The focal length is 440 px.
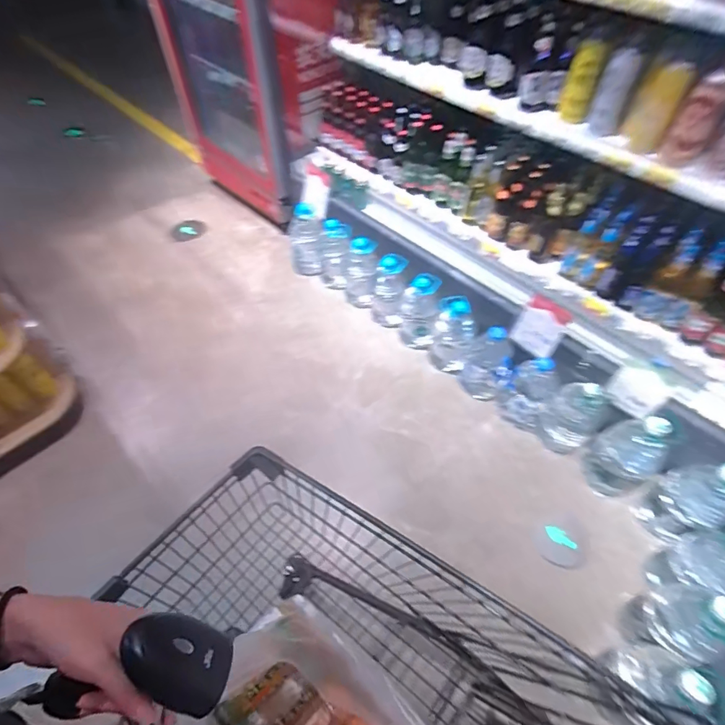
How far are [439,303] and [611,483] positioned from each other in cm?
81.7

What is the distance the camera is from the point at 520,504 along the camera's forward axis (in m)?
1.42

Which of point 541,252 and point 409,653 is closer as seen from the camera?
point 409,653

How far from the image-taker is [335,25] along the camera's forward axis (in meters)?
1.55

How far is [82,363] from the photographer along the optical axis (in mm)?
1622

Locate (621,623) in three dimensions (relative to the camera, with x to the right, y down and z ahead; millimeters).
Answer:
(703, 708, 1188)

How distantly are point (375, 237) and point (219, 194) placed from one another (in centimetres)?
99.6

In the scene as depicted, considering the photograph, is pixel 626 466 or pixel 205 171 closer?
pixel 626 466

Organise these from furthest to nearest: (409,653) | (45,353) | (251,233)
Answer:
1. (251,233)
2. (45,353)
3. (409,653)

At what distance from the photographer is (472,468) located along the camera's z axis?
1463 millimetres

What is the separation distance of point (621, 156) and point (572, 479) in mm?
989

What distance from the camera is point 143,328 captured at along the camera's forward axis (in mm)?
1872

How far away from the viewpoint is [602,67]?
114.9 centimetres

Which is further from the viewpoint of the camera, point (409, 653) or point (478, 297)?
point (478, 297)

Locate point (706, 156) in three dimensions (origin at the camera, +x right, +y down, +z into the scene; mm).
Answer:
(860, -516, 1098)

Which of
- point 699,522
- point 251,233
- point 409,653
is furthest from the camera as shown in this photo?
point 251,233

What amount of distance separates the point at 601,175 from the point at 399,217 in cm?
70.5

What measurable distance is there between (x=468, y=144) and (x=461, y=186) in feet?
0.47

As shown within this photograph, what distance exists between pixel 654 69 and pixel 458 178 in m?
0.61

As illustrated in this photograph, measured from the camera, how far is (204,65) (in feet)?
6.21

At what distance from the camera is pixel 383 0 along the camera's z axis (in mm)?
1397

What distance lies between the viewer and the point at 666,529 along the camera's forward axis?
1289mm

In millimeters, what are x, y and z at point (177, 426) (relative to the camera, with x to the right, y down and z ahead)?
(-662, 227, 1570)
